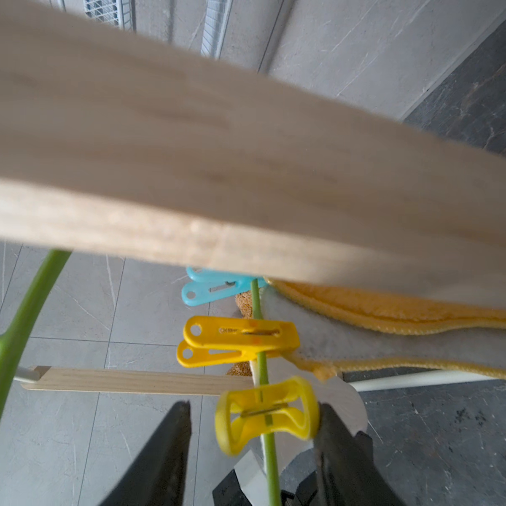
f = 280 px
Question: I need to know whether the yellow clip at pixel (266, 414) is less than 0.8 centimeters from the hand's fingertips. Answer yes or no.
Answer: no

